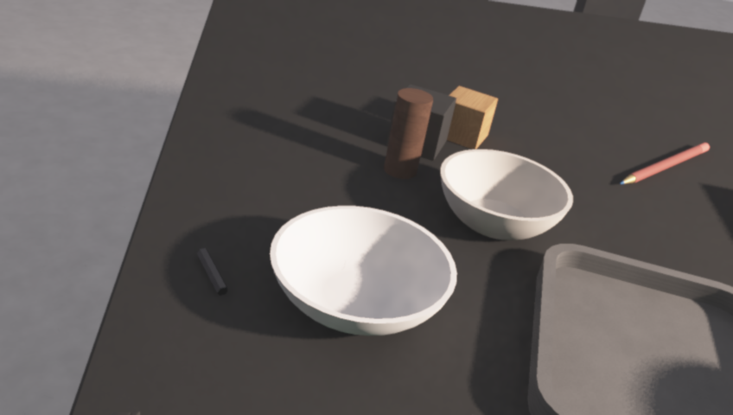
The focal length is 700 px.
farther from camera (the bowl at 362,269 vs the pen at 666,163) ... The pen
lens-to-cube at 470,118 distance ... 54.4cm
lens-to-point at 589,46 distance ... 83.2cm
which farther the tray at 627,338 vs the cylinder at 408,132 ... The cylinder
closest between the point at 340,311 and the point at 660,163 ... The point at 340,311
